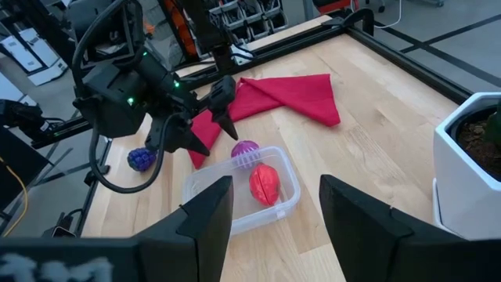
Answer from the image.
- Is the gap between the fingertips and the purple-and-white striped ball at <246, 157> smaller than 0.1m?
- no
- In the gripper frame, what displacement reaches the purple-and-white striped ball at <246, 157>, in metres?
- 0.020m to the left / 0.119m down / 0.294m forward
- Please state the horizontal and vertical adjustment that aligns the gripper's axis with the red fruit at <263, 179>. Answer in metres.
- 0.007m to the right / 0.133m down
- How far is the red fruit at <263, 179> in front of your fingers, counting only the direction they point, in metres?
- 0.242m
